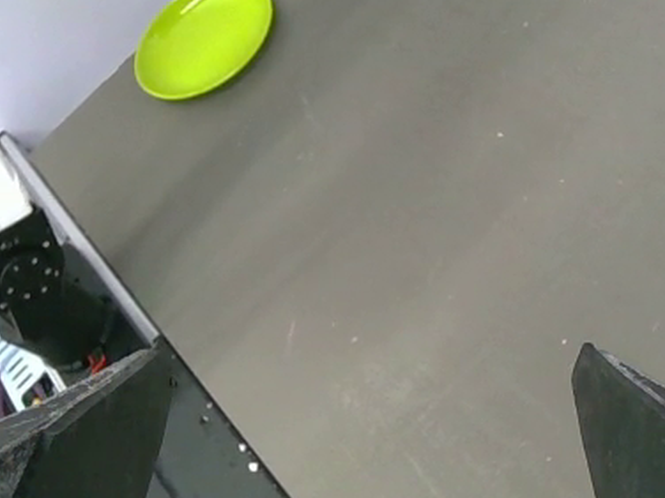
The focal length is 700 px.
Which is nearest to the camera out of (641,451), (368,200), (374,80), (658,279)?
(641,451)

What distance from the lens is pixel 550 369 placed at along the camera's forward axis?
413 millimetres

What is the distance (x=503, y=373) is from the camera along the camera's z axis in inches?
16.72

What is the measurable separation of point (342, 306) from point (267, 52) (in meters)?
0.285

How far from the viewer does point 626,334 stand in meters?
0.403

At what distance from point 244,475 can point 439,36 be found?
37.9cm

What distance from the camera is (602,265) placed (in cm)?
43.0

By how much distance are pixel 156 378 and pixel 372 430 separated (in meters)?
0.320

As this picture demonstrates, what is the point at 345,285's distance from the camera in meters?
0.504

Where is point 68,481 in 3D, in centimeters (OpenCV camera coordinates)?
(-3.9, 3.4, 10.4)

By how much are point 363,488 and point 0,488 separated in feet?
1.204

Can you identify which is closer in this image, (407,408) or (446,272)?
(407,408)

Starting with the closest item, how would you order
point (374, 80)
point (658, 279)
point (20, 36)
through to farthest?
point (658, 279) < point (374, 80) < point (20, 36)

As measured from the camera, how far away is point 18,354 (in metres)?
0.606

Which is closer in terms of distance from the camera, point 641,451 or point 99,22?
point 641,451

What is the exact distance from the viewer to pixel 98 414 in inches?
4.52

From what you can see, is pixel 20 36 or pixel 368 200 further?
pixel 20 36

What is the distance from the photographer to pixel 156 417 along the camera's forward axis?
0.142 meters

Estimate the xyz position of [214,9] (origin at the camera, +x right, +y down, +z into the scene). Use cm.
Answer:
(-11.6, -23.9, 70.9)

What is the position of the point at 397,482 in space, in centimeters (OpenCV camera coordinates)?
(4.0, 14.5, 42.1)

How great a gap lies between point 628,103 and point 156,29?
0.471 meters

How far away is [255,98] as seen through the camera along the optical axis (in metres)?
0.635
